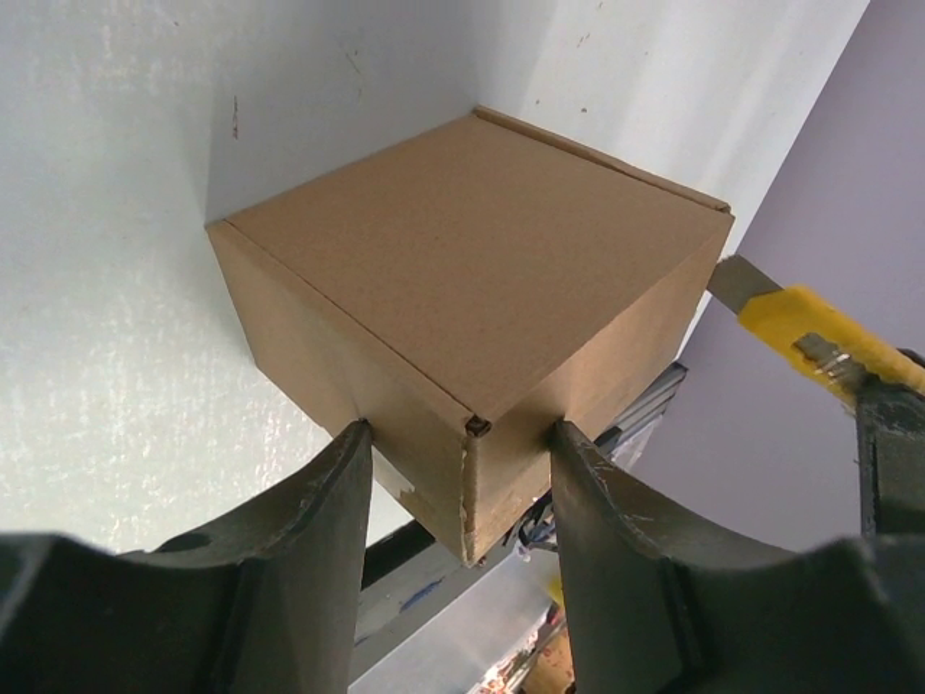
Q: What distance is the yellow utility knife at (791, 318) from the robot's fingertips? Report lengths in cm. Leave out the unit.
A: 10.3
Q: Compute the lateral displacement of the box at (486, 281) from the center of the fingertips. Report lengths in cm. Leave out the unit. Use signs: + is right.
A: 0.6
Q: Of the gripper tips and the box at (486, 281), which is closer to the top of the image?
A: the box at (486, 281)
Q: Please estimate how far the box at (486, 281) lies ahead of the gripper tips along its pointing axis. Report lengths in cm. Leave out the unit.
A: 1.9
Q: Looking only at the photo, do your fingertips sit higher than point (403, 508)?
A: yes
